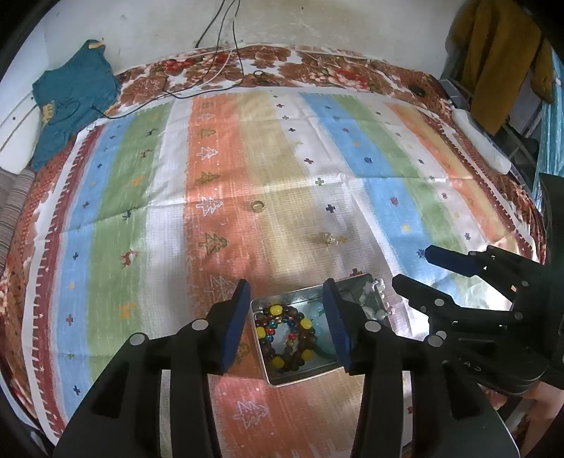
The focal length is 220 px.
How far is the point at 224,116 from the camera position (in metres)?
0.450

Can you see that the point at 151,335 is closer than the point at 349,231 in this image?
Yes

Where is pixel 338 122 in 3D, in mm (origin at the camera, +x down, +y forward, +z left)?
(-285, 499, -138)

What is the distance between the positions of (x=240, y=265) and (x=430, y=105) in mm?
1080

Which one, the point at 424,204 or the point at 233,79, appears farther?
the point at 233,79

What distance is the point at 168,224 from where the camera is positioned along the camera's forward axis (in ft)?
0.970

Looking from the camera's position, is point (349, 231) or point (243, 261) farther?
point (349, 231)

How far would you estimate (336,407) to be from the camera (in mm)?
189

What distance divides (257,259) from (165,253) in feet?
0.436

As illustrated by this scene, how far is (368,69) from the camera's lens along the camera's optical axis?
70.5cm

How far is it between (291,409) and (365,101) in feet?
2.708

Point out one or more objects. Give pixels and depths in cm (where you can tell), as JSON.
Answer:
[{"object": "teal shirt", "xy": [72, 102]}, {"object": "metal tin", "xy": [319, 373], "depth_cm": 17.3}, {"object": "mustard garment", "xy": [493, 56]}, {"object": "striped blanket", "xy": [225, 166], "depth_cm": 37.4}, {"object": "tiny gold trinket", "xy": [329, 238], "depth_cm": 32.4}, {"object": "small ring", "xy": [257, 206]}]

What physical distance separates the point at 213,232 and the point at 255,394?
226mm

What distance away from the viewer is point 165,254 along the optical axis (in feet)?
0.895

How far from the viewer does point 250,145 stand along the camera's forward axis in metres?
0.408

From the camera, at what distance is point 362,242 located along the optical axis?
32.3 cm

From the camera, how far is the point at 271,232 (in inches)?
12.55

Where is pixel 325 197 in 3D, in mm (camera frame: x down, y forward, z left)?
(-58, 358, -66)
